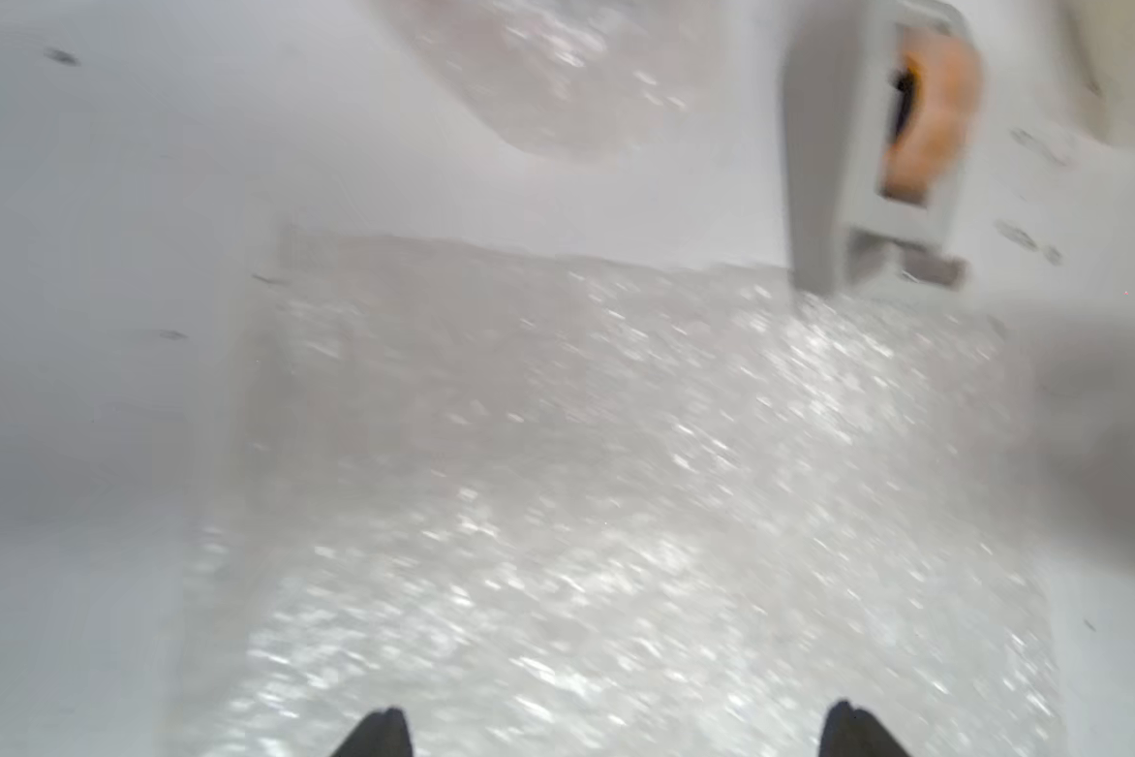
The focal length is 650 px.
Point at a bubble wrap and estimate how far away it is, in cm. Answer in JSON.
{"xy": [620, 511], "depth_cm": 21.8}
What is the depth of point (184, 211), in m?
0.20
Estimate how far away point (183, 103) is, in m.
0.20
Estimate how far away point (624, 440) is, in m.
0.22
